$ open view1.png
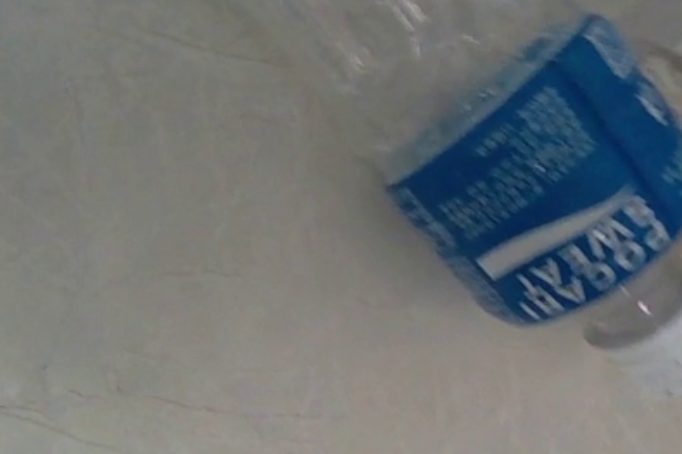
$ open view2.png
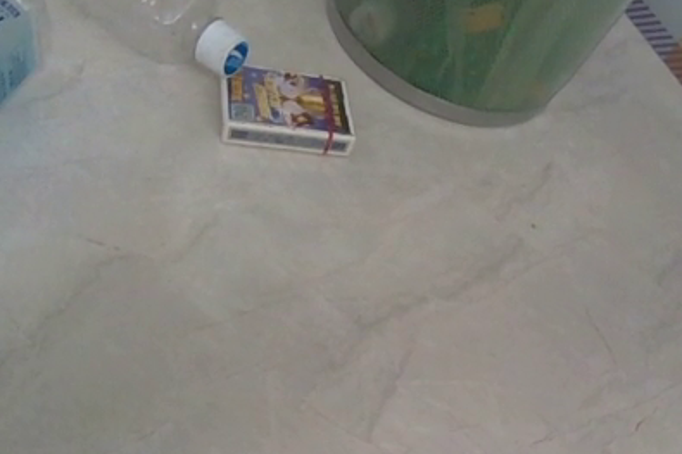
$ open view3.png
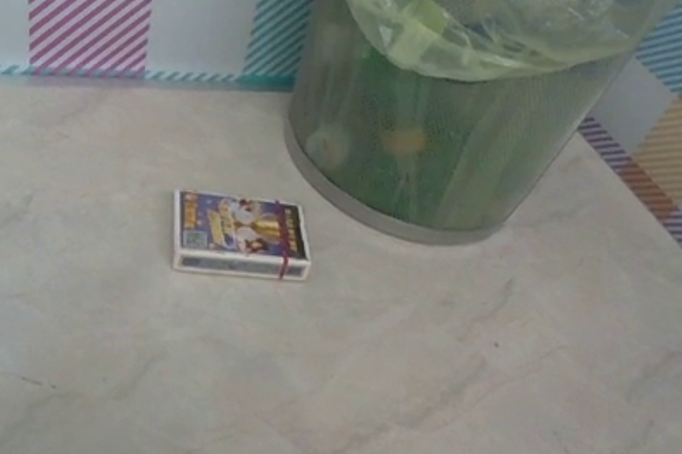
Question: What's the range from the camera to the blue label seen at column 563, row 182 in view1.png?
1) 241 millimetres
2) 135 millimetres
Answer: 2

